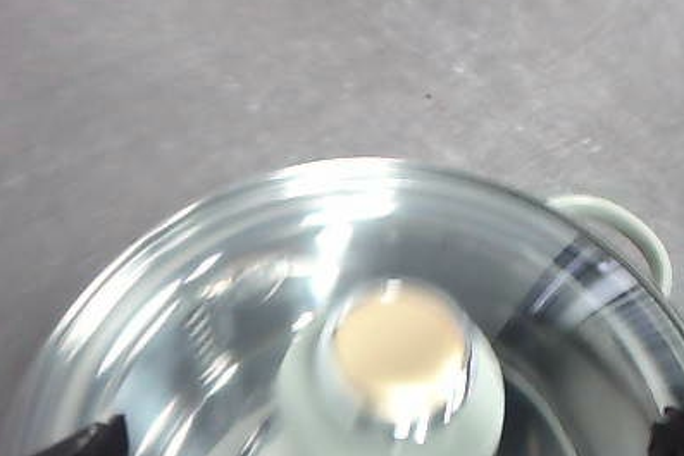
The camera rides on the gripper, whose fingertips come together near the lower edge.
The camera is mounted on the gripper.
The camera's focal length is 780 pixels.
The forward offset of the lid at pixel [390, 382] from the gripper's fingertips along the gripper's axis is 8 cm.
